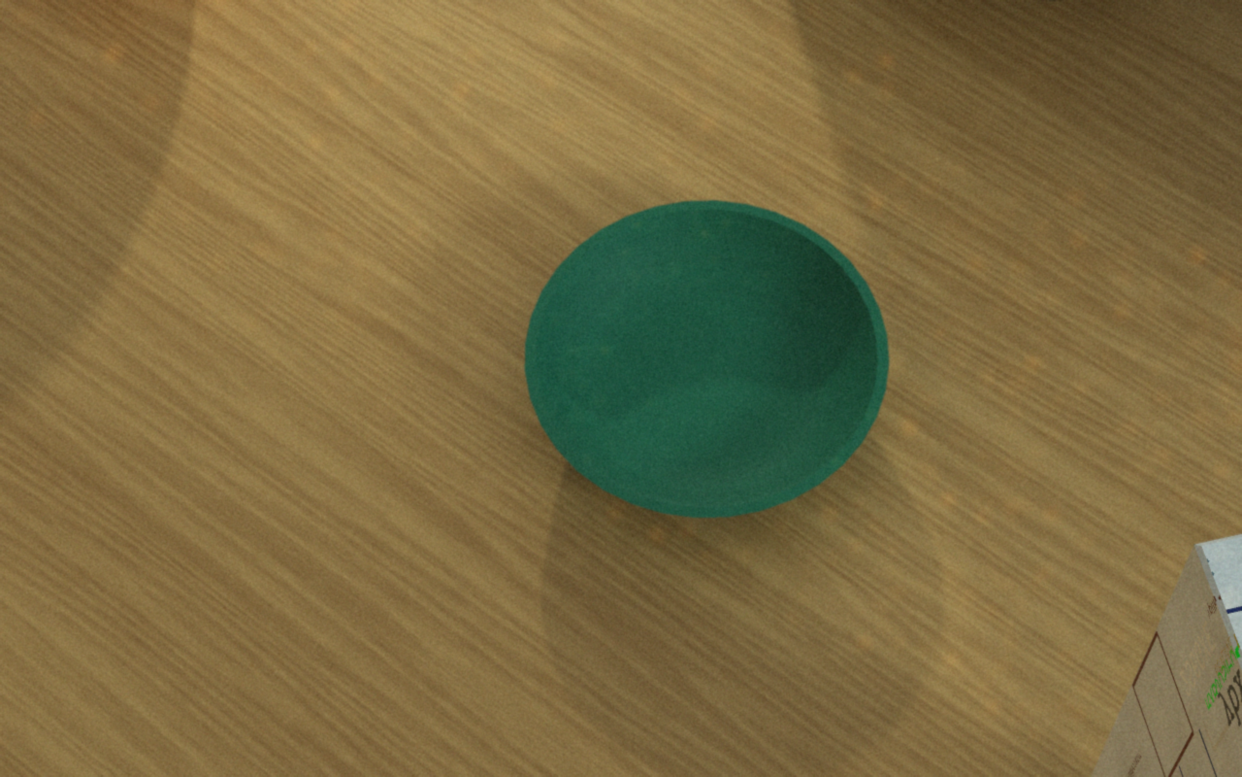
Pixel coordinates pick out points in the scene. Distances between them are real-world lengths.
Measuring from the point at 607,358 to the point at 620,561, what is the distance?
58mm

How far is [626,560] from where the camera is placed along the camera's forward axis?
1.993ft

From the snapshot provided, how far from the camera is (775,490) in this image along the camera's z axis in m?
0.599

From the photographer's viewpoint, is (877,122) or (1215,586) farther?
(877,122)

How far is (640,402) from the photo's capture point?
24.61 inches

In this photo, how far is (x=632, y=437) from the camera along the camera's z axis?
0.620 metres

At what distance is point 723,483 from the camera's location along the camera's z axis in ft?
2.005

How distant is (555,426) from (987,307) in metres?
0.128

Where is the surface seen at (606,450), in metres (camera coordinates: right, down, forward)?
(-0.004, 0.016, 0.614)

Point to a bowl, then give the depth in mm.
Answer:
[706,358], 631 mm

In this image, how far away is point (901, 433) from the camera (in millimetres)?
623

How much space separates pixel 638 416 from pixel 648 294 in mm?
37

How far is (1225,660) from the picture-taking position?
0.364 metres

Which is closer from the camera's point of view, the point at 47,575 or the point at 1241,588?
the point at 1241,588

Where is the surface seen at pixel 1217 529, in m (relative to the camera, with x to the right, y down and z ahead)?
(0.155, 0.037, 0.607)

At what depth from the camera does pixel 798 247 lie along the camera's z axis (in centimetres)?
63.2

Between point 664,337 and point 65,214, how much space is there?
0.176 metres

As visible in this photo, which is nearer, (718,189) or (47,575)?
(47,575)
